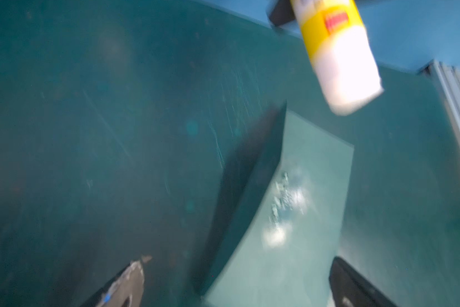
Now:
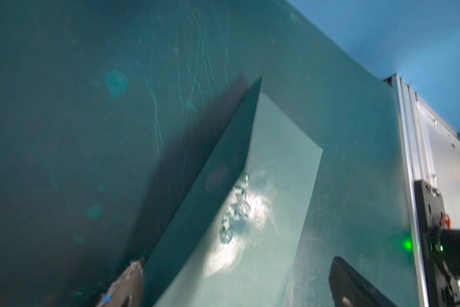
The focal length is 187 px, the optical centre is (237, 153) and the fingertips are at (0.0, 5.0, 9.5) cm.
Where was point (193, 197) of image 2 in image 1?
[247, 192]
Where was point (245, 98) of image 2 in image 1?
[277, 119]
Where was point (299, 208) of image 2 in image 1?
[337, 197]
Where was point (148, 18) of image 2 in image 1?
[203, 82]
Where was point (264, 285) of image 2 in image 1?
[314, 259]
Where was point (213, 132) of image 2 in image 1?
[256, 147]
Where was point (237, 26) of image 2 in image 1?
[263, 69]
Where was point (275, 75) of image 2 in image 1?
[300, 96]
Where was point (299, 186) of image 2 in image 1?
[335, 180]
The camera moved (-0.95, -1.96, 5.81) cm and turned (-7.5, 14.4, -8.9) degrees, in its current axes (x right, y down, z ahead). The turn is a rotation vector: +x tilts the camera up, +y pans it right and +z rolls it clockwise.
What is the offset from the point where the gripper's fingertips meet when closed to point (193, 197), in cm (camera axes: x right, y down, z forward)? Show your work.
Match in image 1: (247, 192)
Lens distortion: small
With the camera's turn undone = (247, 192) rotated by (7.5, -14.4, 8.9) degrees = (196, 165)
Parallax in y = 165 − 197 = -32 px
Pixels from centre = 165 − 153 = 12 px
Depth = (focal length × move down − pixels from centre × move ahead) ÷ parallax = (187 × (-1.96) − 12 × 5.81) ÷ (-32) = (-366.52 − 69.72) ÷ (-32) = -436.24 ÷ (-32) = 13.6 cm
Right of the camera ≈ -3.2 cm
Down from the camera ≈ 3.0 cm
From the fingertips = (right, down, depth) − fingertips = (-3.2, 3.0, 13.6) − (0.0, 5.0, 9.5) = (-3.2, -2.0, 4.1) cm
Between the fingers? no
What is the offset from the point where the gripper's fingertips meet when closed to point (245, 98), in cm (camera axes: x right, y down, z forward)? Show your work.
Match in image 1: (277, 119)
Lens distortion: small
With the camera's turn undone = (277, 119) rotated by (7.5, -14.4, 8.9) degrees = (237, 97)
Parallax in x = 237 − 245 = -8 px, too small to triangulate
Depth ≈ 18.8 cm
Right of the camera ≈ 0.9 cm
Down from the camera ≈ -5.1 cm
From the fingertips = (right, down, depth) − fingertips = (0.9, -5.1, 18.8) − (0.0, 5.0, 9.5) = (0.9, -10.1, 9.3) cm
Between the fingers? no
